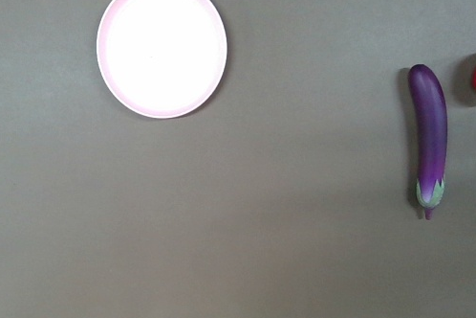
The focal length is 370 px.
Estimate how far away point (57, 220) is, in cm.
67.7
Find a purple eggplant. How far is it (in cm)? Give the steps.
Position in the image: (425, 89)
Edges: (425, 66), (435, 206)
Size in the image = √((435 − 425)² + (206 − 66)²) = 140 px
Actual size ≈ 22.1 cm
Distance from the camera = focal length × actual size / size in the image = 370 × 22.1 / 140 = 58.4 cm
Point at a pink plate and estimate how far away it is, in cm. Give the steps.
Position in the image: (162, 44)
Edges: (97, 49), (226, 49)
Size in the image = 226 − 97 = 129 px
Actual size ≈ 19.6 cm
Distance from the camera = focal length × actual size / size in the image = 370 × 19.6 / 129 = 56.2 cm
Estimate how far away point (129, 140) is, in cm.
62.6
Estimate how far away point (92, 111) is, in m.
0.614
